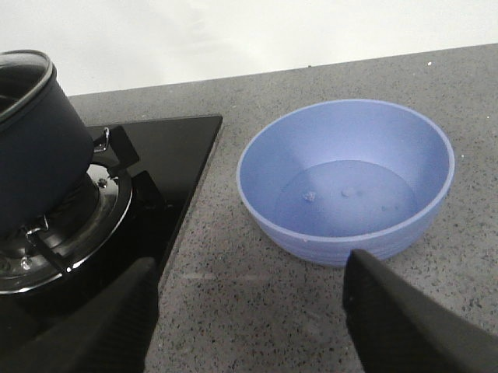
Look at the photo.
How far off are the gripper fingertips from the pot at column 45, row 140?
25.5cm
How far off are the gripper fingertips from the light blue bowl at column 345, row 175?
23.2cm
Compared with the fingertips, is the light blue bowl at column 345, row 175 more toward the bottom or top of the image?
top
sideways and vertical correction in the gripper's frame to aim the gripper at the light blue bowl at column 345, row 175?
right: 8.3cm; down: 4.3cm
